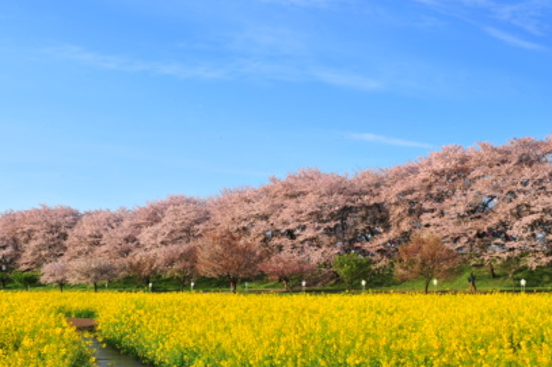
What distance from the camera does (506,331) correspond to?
14078mm

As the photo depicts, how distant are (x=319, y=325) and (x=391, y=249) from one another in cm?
5090

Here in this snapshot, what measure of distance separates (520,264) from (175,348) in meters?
43.3

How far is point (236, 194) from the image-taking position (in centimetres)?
7580

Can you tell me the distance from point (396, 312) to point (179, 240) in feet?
190

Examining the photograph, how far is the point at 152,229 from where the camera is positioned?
253 feet

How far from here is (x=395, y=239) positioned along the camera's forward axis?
64058mm

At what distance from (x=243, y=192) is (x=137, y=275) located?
14.3 m

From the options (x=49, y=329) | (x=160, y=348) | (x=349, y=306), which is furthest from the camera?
(x=349, y=306)

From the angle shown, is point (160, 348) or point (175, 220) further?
point (175, 220)

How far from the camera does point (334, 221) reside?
67195 millimetres

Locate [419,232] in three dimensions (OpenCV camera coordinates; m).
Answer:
(11.34, 3.84, 57.47)

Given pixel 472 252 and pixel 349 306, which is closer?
pixel 349 306

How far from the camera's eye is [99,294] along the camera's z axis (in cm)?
4082

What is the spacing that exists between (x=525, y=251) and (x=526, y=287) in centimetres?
631

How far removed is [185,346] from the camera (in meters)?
15.8

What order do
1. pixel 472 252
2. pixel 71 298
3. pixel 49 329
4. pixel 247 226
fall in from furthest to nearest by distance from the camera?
pixel 247 226 → pixel 472 252 → pixel 71 298 → pixel 49 329

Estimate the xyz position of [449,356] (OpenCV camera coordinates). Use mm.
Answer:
(2492, 2485, 10552)

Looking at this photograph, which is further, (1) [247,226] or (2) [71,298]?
(1) [247,226]

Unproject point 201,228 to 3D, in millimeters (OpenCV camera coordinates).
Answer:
(-7607, 4544, 74757)

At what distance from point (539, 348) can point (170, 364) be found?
8.06 metres

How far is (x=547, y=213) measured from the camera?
5623cm

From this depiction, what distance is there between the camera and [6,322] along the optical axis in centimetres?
1558
